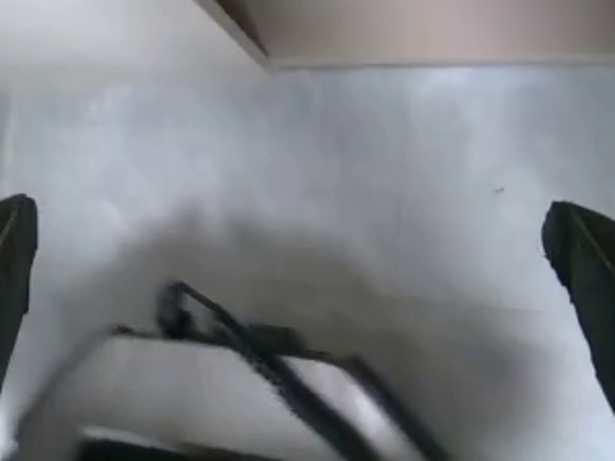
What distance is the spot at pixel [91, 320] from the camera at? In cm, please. 86.3 cm
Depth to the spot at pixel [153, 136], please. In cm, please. 85.3 cm
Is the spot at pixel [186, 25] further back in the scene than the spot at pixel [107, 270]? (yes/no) no
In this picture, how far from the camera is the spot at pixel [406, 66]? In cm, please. 72.7 cm
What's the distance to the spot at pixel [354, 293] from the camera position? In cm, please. 78.0 cm
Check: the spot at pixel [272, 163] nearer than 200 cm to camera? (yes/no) yes
